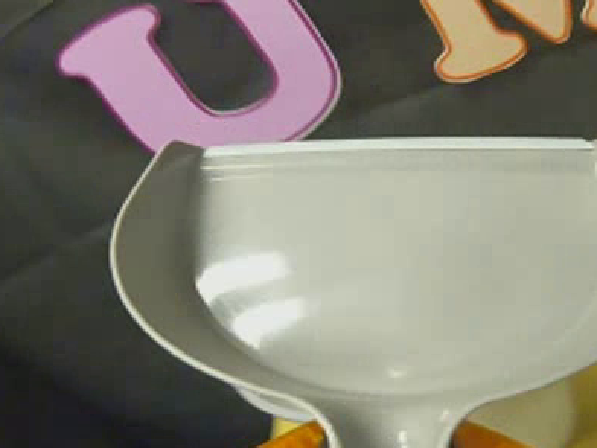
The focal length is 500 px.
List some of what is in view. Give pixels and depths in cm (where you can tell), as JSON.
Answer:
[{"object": "bin", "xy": [539, 416]}, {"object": "pale grey dustpan", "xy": [395, 278], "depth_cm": 16.1}]

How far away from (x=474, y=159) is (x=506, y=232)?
36mm

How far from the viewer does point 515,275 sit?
151 millimetres

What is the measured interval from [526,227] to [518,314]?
3.7 cm

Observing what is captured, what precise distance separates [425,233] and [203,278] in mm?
83

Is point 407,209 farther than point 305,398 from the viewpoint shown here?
Yes

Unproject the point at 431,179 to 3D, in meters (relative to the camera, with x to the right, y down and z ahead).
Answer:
(0.049, -0.019, 0.175)

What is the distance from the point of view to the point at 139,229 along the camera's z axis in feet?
0.577

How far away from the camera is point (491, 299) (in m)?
0.149

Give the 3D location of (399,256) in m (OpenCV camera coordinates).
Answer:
(0.035, 0.013, 0.164)

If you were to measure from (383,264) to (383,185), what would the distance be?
0.036m

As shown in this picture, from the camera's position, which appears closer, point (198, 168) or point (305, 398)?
point (305, 398)

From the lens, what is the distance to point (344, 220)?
6.93 inches

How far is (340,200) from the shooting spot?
180mm

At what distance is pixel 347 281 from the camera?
165 mm

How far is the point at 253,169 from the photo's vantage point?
197 mm

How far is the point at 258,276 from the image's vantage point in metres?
0.174
